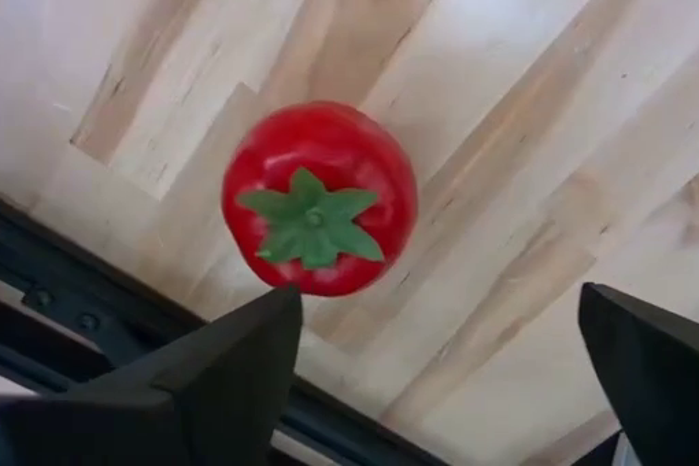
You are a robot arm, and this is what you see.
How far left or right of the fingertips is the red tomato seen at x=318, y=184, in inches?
Left 1.4in.
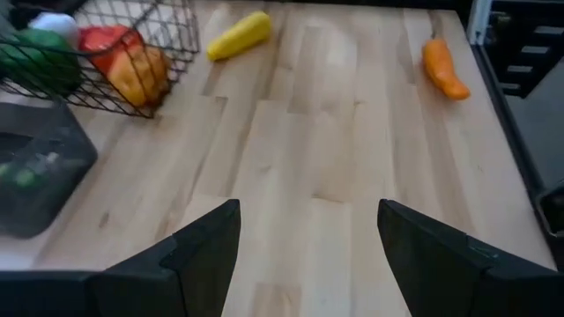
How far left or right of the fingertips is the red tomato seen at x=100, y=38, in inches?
Left 10.5in.
